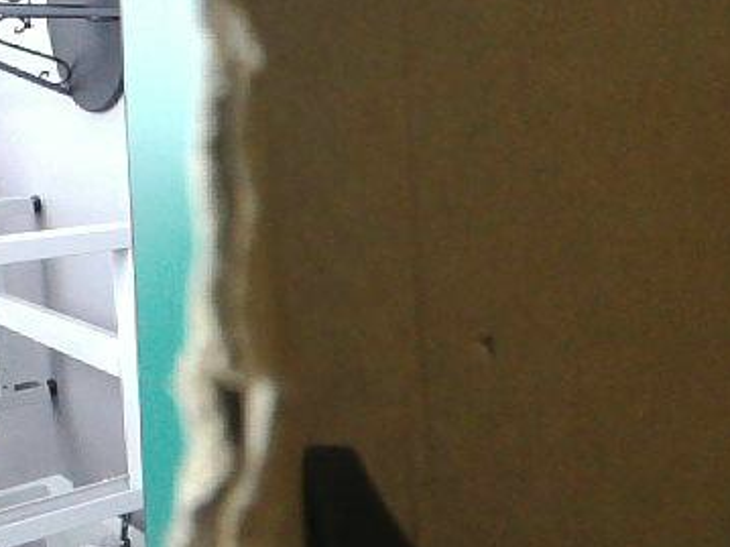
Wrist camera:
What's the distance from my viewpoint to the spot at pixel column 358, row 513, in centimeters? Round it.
10
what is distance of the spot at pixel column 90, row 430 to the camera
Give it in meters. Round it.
2.77
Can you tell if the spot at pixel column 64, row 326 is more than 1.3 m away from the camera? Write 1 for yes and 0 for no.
1
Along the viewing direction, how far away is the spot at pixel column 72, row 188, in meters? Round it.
2.58
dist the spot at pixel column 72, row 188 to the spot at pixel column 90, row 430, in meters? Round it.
0.69
